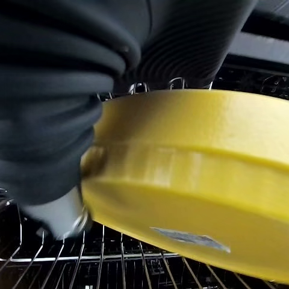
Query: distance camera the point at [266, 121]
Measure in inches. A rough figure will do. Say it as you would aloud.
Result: three inches
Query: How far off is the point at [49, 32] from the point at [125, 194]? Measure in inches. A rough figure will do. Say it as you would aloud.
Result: three inches
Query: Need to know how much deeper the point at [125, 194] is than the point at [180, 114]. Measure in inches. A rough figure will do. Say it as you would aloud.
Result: one inch
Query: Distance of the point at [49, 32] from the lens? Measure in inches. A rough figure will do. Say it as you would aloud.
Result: two inches
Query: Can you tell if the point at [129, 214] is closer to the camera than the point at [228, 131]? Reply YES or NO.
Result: NO
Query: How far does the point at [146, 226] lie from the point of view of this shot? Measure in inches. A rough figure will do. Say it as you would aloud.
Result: six inches
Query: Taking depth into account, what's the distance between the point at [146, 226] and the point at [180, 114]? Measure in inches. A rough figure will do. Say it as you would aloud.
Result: four inches
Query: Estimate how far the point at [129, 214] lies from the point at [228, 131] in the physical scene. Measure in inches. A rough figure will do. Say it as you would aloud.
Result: four inches
